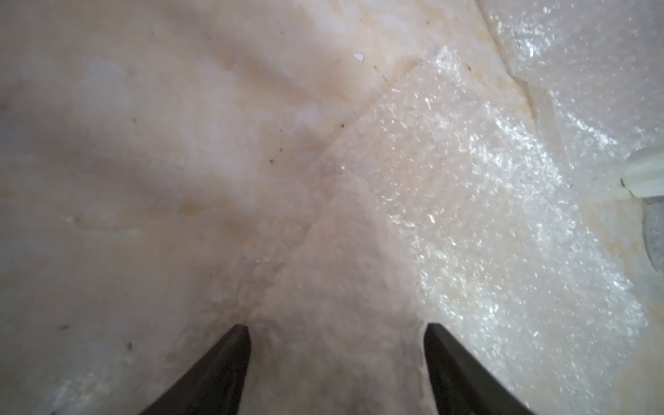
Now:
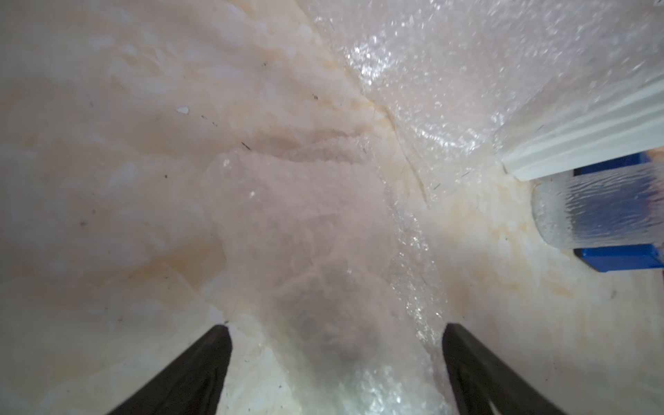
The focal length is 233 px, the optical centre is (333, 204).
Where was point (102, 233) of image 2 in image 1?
[287, 174]
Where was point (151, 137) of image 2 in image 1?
[331, 79]
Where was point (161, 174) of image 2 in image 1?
[338, 122]
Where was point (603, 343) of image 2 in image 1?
out of view
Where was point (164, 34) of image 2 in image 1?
out of view
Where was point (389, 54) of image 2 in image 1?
[558, 30]
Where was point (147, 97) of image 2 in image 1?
[328, 35]
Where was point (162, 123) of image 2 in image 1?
[341, 66]
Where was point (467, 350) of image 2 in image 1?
on the gripper
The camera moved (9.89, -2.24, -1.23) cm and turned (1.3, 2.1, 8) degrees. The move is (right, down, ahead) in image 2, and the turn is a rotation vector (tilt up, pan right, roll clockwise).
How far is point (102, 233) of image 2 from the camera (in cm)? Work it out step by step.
In image 1: (287, 174)
Lens distortion: small
Corrected for the turn = (287, 174) rotated by (-1.3, -2.1, -8) degrees = (275, 186)
Parallax in x = 275 - 102 = 173 px
Pixels from centre = 275 - 333 = -58 px
Depth = (focal length · move right - pixels from centre · move ahead) / parallax = (233 · 9.89 - (-58) · (-1.23)) / 173 = (2304.37 - 71.34) / 173 = 2233.03 / 173 = 12.9 cm
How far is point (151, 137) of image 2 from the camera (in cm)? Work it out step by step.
In image 1: (331, 79)
Lens distortion: small, but non-square pixels can throw off triangulation
Depth ≈ 14.6 cm
